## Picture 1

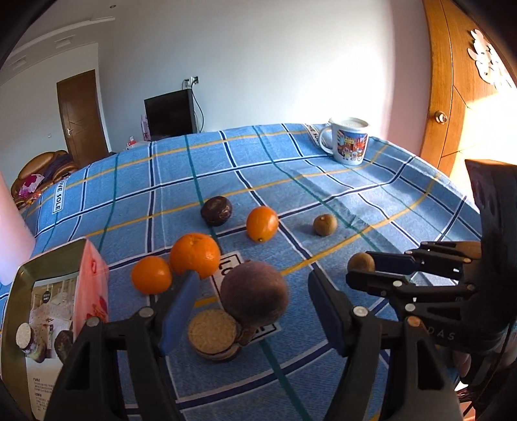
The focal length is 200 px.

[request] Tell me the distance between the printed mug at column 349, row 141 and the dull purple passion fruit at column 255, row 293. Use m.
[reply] 0.379 meters.
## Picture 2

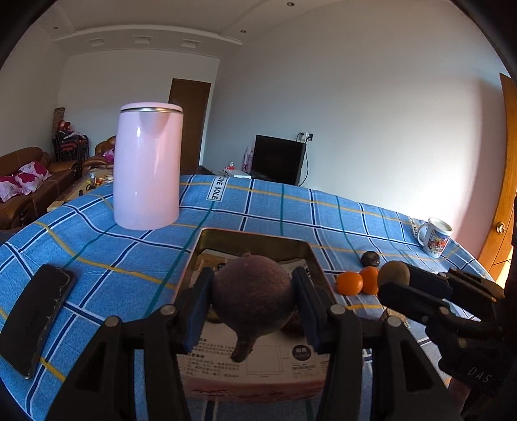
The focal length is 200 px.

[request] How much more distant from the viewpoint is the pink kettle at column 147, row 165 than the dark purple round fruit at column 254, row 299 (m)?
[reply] 0.185 meters.
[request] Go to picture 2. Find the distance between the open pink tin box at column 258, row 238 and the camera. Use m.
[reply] 0.266 meters.
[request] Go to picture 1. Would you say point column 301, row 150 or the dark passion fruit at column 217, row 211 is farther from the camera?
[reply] Point column 301, row 150.
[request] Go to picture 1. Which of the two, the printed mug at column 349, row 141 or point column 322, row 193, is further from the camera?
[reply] The printed mug at column 349, row 141.
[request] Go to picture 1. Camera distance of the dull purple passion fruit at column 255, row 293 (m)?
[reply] 0.115 meters.
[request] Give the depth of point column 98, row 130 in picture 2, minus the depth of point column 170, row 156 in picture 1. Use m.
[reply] 2.345 meters.
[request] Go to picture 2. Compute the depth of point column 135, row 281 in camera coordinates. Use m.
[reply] 0.192 meters.
